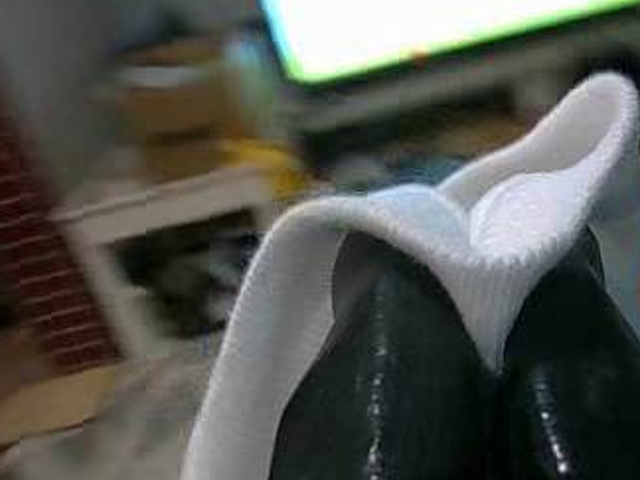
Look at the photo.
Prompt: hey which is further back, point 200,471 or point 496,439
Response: Point 200,471 is more distant.

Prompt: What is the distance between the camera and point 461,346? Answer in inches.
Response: About 3 inches from the camera.

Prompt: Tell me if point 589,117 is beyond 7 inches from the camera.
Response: No

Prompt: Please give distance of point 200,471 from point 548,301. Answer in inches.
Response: Straight line: 2 inches.

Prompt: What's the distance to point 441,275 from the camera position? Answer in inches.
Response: It's 3 inches away.

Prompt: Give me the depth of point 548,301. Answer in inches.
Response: I'd say 3 inches.

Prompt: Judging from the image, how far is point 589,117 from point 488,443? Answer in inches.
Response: Looks like 2 inches.

